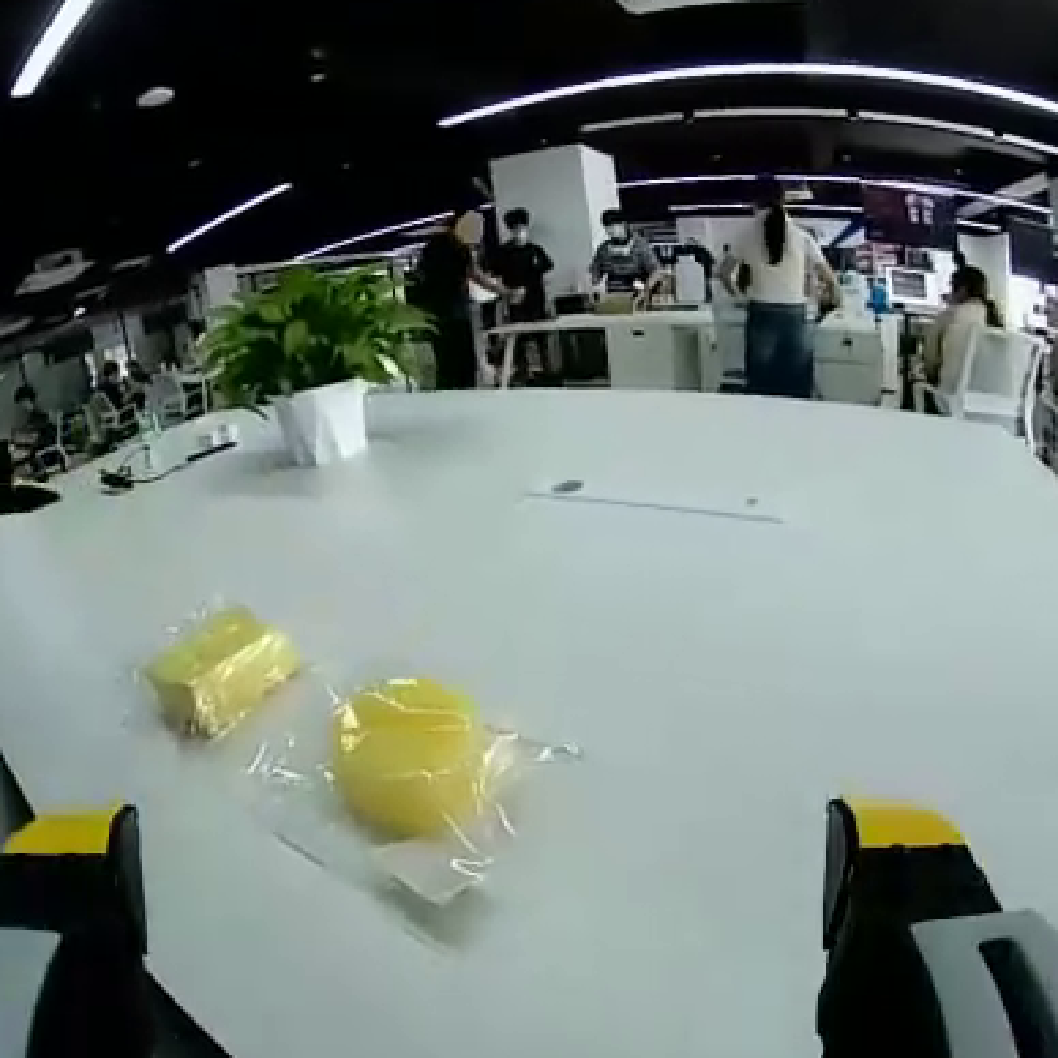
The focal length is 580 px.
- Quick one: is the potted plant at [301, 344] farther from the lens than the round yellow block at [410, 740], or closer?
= farther
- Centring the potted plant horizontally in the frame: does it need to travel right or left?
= right
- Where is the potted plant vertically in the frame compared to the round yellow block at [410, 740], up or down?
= up
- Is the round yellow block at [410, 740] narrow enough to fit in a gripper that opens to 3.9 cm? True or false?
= False
